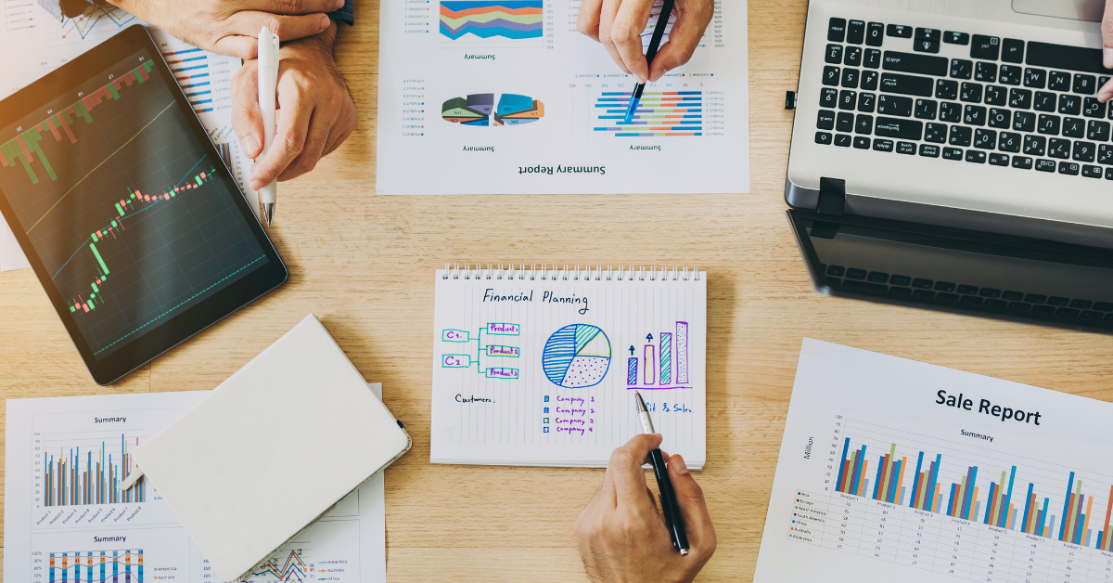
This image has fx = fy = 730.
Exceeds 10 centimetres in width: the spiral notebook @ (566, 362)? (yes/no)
yes

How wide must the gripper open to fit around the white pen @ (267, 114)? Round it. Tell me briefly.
About 1 centimetre, judging by the image.

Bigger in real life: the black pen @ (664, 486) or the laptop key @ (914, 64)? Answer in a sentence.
The black pen is the larger one.

